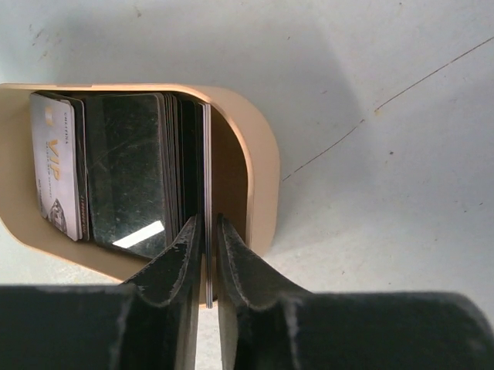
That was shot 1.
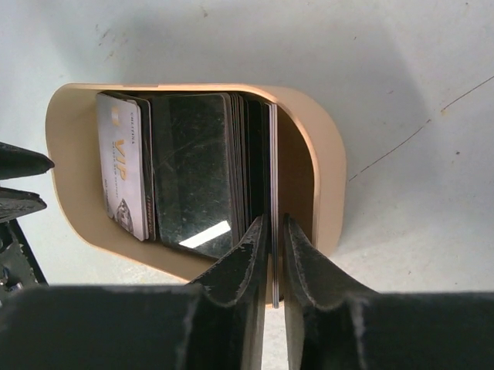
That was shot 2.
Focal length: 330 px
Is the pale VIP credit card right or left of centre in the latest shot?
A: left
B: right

A

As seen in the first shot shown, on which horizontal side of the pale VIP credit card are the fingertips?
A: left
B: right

B

